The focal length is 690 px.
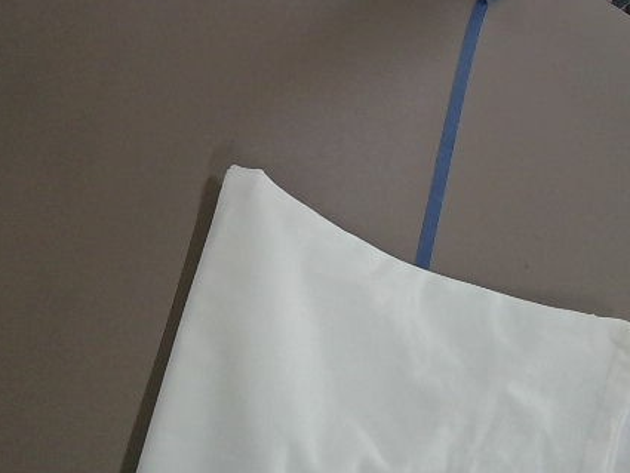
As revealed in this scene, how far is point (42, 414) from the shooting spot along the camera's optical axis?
0.970ft

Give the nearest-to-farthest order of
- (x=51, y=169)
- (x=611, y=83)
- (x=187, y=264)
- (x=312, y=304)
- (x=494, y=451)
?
(x=51, y=169) < (x=187, y=264) < (x=312, y=304) < (x=494, y=451) < (x=611, y=83)

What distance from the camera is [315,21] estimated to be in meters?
0.379

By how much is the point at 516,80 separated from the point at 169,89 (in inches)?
9.05

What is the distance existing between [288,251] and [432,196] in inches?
3.90

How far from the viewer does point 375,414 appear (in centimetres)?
36.5

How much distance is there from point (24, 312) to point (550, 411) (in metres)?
0.300

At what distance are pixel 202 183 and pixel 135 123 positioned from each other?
0.042m

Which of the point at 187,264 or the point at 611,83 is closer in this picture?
the point at 187,264

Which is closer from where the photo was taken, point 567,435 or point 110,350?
point 110,350

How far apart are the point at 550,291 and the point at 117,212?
0.268 meters

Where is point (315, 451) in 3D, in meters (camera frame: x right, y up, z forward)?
(0.000, -0.105, 0.346)

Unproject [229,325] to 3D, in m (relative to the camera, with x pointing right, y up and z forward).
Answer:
(-0.041, -0.043, 0.336)

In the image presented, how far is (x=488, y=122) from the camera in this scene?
1.399ft

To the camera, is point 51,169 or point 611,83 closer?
point 51,169

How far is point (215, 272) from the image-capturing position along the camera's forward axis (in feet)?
1.103

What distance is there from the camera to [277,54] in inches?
14.43

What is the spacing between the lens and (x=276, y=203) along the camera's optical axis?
1.161 feet

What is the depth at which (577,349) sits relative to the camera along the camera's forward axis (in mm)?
434

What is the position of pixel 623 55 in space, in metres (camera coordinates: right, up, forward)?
(0.224, 0.131, 0.491)

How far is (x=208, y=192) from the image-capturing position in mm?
340

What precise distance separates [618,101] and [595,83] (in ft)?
0.081

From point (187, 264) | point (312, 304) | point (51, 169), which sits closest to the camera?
point (51, 169)
